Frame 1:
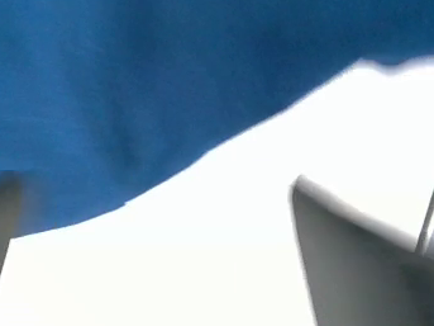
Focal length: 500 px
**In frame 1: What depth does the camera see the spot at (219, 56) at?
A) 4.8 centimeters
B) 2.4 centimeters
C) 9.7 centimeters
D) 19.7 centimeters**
D

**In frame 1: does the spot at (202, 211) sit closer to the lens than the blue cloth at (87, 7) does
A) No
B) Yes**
A

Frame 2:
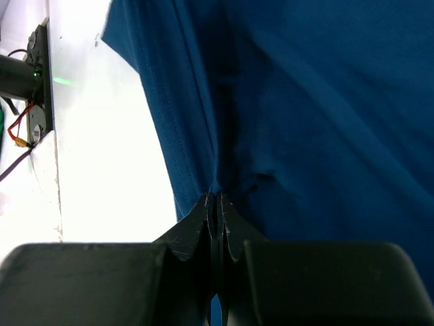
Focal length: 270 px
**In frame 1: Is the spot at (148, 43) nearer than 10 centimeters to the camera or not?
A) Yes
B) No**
B

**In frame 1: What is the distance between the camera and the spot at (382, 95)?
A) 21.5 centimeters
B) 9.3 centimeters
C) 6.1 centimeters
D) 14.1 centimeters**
A

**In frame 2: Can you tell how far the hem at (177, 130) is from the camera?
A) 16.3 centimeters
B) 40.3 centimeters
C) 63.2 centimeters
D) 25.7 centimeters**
A

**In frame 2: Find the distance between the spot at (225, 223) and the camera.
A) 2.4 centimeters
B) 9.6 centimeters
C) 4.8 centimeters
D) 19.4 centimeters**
B

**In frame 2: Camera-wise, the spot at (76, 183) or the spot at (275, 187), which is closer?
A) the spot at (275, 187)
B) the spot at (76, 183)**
A

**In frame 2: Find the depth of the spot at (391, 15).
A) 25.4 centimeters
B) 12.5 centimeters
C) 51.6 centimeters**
B

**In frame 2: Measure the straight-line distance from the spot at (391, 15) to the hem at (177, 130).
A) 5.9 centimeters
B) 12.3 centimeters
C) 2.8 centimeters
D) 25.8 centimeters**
B

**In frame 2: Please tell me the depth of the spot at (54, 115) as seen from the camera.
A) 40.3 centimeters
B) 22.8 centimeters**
A

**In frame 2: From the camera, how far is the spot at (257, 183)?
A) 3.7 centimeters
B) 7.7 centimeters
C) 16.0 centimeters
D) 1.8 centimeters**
C

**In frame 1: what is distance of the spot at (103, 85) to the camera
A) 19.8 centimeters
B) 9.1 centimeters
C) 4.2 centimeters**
A

